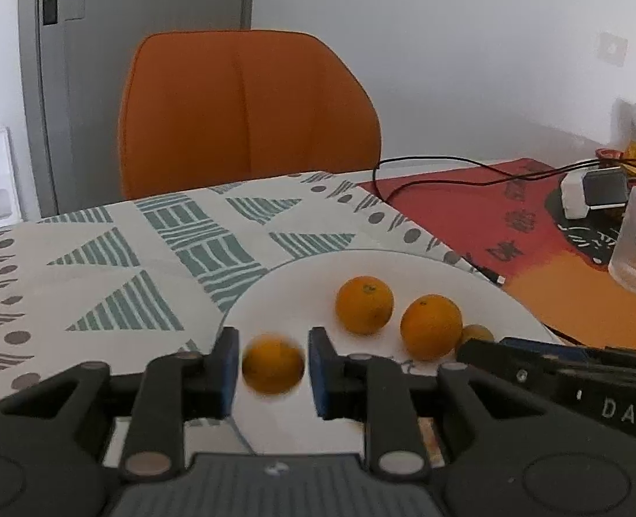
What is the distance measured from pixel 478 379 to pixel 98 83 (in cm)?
158.2

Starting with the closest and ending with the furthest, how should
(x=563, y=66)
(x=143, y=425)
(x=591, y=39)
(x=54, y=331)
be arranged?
(x=143, y=425)
(x=54, y=331)
(x=591, y=39)
(x=563, y=66)

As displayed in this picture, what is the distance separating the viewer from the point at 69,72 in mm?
1213

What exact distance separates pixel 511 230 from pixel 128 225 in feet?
1.343

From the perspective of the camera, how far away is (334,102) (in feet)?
2.450

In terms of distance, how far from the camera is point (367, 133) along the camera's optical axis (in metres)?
0.757

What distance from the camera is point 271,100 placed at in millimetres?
722

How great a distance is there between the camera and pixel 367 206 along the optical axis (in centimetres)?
43.4

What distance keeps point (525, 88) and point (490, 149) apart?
6.37 inches

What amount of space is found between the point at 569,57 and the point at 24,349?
88.6 cm

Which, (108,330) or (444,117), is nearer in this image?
(108,330)

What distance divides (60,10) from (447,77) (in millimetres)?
1237

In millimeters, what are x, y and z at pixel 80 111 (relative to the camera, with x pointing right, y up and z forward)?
(-833, 518, 1305)

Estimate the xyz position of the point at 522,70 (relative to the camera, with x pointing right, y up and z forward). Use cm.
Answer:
(41.5, 36.4, 73.5)

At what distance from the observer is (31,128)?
122.0cm

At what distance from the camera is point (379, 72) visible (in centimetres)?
106.2

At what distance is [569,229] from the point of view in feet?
1.627

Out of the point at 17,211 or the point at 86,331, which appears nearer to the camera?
the point at 86,331

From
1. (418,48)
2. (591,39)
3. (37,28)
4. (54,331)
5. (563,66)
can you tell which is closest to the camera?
(54,331)

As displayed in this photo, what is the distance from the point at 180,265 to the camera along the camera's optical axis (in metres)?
0.325

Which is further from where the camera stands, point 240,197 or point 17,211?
point 17,211

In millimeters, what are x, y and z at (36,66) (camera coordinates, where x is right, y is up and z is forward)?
(-937, 644, 1125)

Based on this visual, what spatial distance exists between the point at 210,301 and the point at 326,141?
53.2 cm
